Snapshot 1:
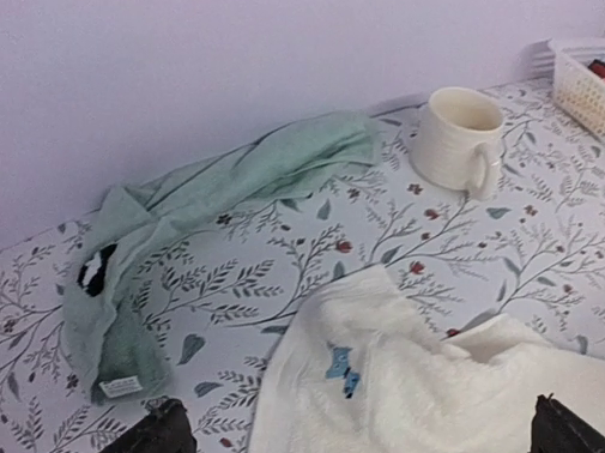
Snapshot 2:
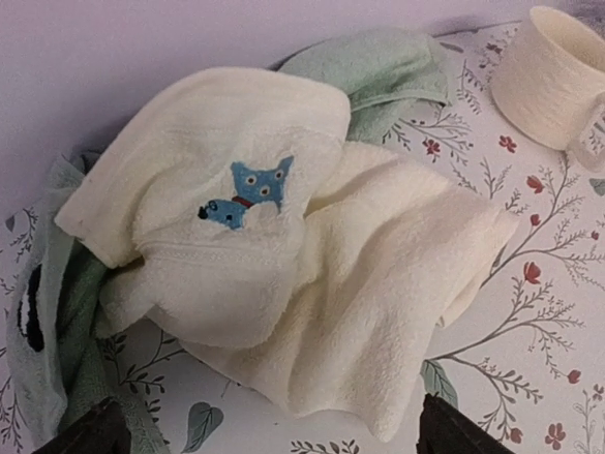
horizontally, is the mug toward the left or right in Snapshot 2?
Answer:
right
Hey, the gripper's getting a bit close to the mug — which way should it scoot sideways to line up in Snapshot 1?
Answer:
right
